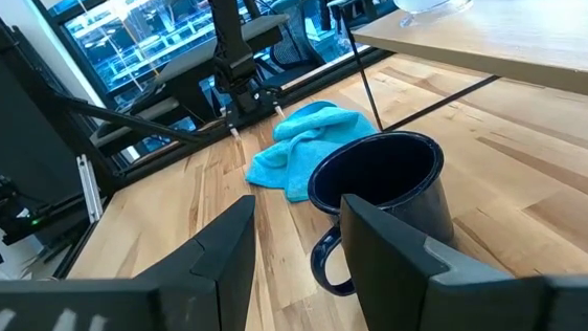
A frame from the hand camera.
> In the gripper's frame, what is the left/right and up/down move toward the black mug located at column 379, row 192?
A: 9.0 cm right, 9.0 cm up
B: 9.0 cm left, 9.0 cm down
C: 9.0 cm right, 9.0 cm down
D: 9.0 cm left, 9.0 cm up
C: 9.0 cm right, 9.0 cm down
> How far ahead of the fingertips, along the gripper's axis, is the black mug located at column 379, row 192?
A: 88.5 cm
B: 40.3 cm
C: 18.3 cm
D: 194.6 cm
C: 18.3 cm
